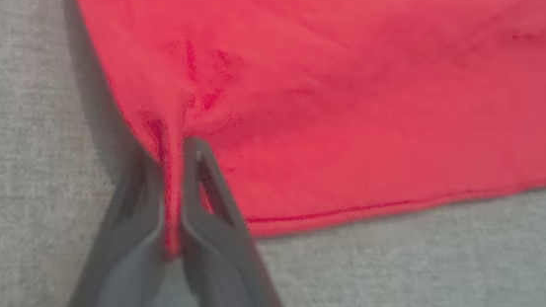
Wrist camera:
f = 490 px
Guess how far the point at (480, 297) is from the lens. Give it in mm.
134 mm
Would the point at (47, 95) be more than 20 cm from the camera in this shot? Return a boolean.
false
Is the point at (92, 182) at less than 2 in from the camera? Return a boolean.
false
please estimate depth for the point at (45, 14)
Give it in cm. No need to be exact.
11 cm
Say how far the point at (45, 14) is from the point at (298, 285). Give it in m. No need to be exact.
0.09 m
